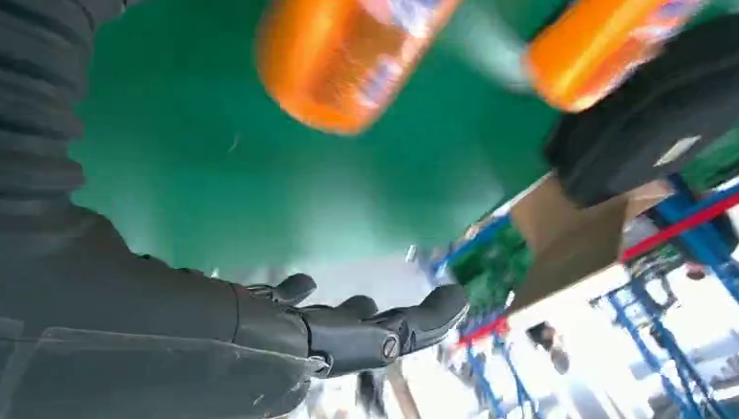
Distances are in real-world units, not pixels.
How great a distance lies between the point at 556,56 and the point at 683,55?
0.217m

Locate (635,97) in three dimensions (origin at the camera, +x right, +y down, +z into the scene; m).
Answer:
(0.300, -0.127, 0.466)

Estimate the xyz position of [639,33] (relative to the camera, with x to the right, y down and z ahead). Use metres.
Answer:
(0.211, -0.138, 0.323)

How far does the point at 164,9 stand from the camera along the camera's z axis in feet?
0.747

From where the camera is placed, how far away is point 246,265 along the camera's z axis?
55.8 cm

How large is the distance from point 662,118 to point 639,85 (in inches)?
1.76

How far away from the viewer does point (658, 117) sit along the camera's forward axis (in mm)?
465

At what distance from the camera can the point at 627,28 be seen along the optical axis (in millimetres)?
317

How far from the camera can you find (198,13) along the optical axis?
0.238 m

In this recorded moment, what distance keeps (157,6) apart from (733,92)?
1.846 feet

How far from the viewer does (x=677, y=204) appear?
7.234ft

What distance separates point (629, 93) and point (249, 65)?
16.71 inches

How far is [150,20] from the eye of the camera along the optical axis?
230 millimetres

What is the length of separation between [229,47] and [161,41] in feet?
0.134

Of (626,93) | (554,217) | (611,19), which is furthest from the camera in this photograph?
(554,217)

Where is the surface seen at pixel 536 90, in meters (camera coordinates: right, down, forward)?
(0.194, -0.138, 0.481)

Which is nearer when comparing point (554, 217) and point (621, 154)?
point (621, 154)

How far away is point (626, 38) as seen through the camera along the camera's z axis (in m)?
0.326

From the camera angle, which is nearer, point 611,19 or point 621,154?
point 611,19

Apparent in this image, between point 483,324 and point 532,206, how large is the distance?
2.299 meters

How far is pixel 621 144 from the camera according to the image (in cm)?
51.0

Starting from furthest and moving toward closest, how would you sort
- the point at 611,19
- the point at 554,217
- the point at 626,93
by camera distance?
the point at 554,217
the point at 626,93
the point at 611,19

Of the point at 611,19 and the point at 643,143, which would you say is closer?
the point at 611,19
